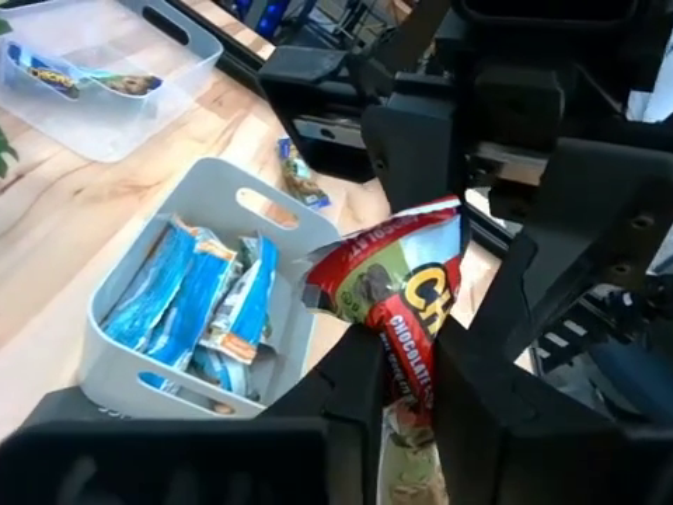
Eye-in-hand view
[request] For this image, is the red foil-wrapped granola bar seen at (398, 300) less than 0.12 m away from the camera?
[reply] yes
[request] Work out how far the spot at (128, 131) is from the camera's viewpoint. [meters]
[reply] 0.459
[request] What's the depth to the spot at (276, 240)? [meters]
[reply] 0.421
[request] Distance of the spot at (436, 323) from camera < 0.06 m?
[reply] no
